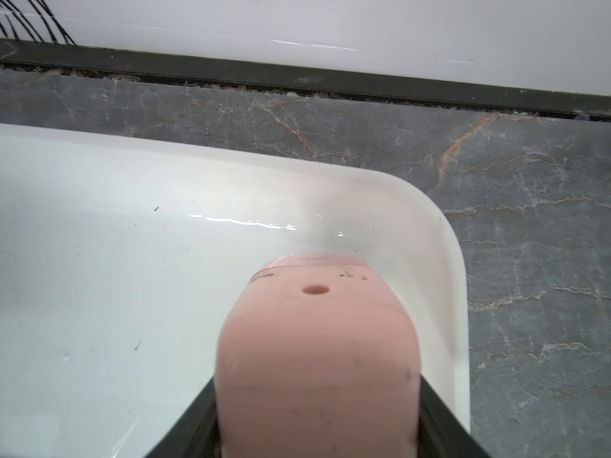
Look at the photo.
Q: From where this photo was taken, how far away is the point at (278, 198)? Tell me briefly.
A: Looks like 17 cm.
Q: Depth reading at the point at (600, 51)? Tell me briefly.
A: 20 cm or so.
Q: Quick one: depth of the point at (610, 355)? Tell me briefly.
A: Close to 19 cm.
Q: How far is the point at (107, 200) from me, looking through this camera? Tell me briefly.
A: Estimated at 20 cm.
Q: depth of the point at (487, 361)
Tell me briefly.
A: About 19 cm.
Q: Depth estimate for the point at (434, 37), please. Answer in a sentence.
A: The point at (434, 37) sits about 20 cm away.
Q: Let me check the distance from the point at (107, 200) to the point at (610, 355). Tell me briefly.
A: About 40 cm.
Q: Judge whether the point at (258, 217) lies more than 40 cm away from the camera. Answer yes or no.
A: No.
